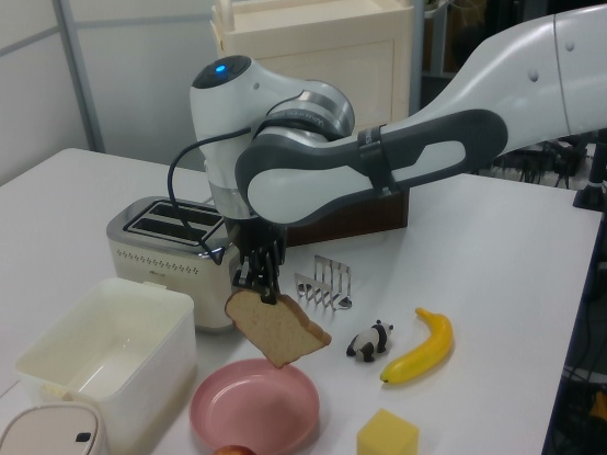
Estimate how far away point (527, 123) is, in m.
0.59
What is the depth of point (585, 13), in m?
0.57
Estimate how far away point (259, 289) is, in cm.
87.6
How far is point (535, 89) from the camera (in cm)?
57.4
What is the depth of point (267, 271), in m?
0.88
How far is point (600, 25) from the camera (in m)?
0.56
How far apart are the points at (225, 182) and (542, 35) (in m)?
0.36
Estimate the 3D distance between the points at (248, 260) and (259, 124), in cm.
19.9
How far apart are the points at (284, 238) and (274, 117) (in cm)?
27.1
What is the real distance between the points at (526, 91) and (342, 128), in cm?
19.1
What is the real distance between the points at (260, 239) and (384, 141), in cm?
27.0
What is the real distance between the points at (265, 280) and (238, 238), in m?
0.09
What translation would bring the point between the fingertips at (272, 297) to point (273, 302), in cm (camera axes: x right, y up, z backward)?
0.1, -0.5, 1.2
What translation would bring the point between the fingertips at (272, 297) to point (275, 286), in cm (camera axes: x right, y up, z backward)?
0.4, 1.7, 1.4
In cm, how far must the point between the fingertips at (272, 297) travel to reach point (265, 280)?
5.9
